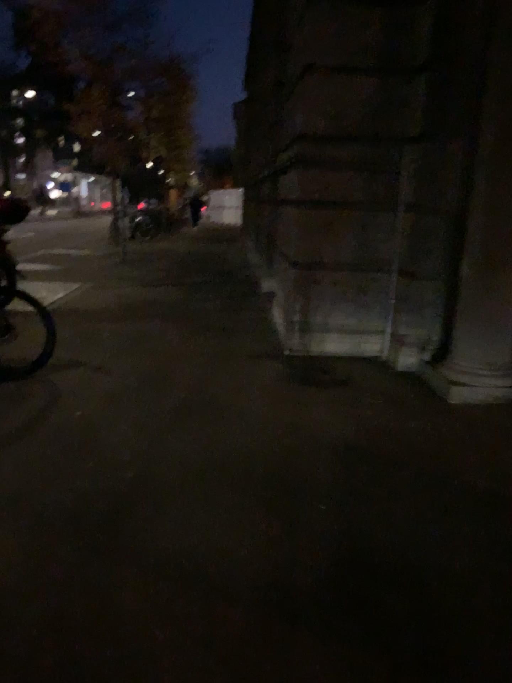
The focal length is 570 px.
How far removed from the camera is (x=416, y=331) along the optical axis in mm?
4605

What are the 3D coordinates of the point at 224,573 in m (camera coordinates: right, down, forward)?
(-0.11, 0.86, 2.05)

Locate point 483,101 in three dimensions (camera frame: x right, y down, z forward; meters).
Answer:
(1.48, -1.52, 3.73)

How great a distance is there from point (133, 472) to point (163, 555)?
2.22 ft

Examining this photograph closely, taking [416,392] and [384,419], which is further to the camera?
[416,392]

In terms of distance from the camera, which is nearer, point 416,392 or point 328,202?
point 416,392

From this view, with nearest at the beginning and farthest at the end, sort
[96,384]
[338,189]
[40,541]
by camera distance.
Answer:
[40,541] → [96,384] → [338,189]

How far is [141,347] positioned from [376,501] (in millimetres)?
2811

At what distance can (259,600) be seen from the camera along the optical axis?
6.32 feet

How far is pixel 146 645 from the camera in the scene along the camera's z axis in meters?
1.72

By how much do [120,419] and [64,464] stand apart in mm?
597

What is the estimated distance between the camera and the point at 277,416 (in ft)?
11.6

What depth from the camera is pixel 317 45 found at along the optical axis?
4.50 meters

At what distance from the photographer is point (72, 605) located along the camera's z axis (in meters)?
1.85

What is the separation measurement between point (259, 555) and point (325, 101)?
3.67 meters

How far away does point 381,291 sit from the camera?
4848 millimetres

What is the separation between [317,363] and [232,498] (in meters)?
2.28

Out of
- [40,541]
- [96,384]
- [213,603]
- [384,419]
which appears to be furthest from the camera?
[96,384]

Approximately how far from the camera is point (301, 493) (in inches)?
103

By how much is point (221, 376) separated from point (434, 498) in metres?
1.98

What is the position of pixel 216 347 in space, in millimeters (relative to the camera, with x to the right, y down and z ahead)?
(-339, 112, 4980)

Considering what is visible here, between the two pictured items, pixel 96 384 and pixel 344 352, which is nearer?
pixel 96 384

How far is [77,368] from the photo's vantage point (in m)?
4.23
